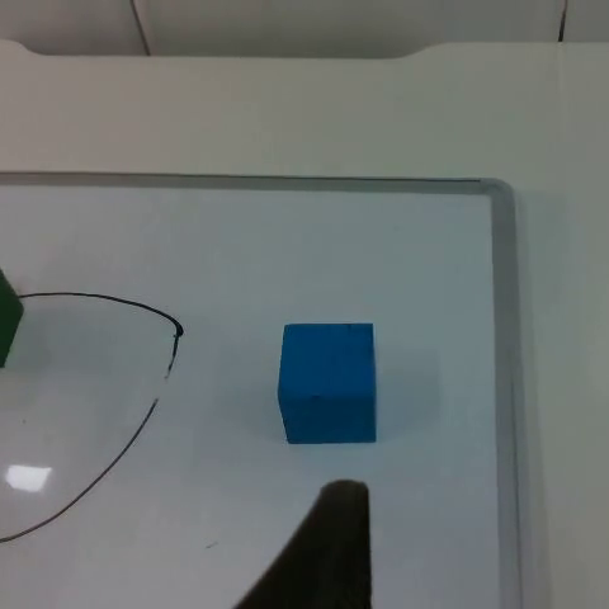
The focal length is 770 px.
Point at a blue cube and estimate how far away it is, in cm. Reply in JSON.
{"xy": [325, 392], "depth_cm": 39.0}
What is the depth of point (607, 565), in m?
0.382
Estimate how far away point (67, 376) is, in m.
0.473
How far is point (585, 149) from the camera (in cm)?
58.2
